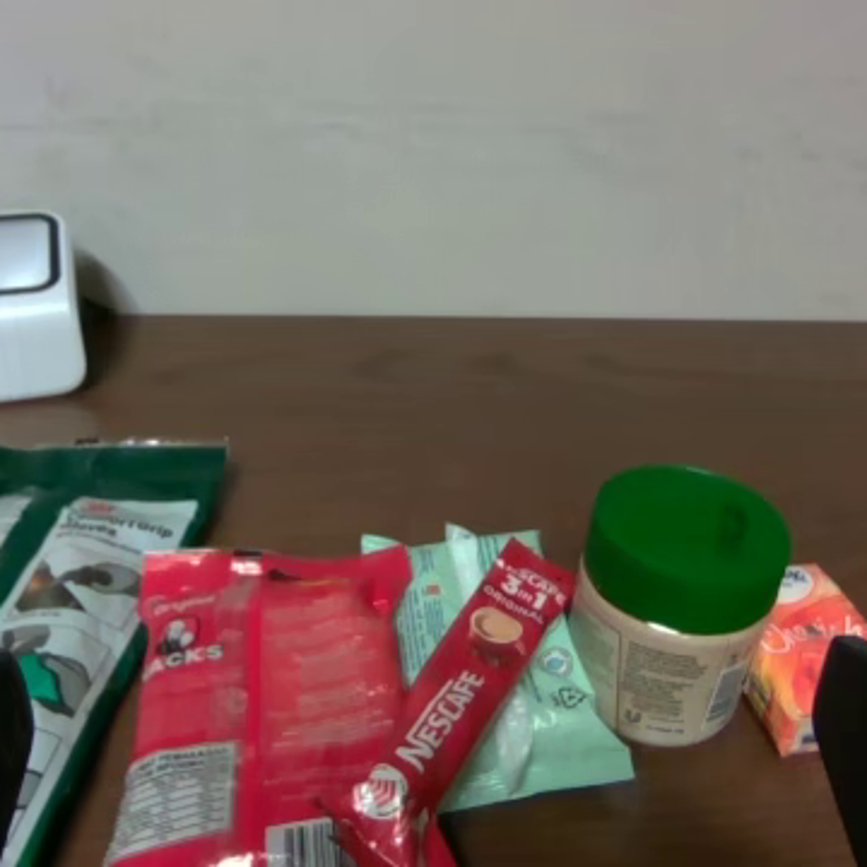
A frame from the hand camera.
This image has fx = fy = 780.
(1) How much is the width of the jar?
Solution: Looks like 5.9 centimetres.
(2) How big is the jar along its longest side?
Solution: It's 10.0 centimetres long.
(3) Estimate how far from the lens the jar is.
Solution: Approximately 25.0 centimetres.
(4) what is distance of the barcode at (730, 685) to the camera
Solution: 26.9 centimetres from the camera.
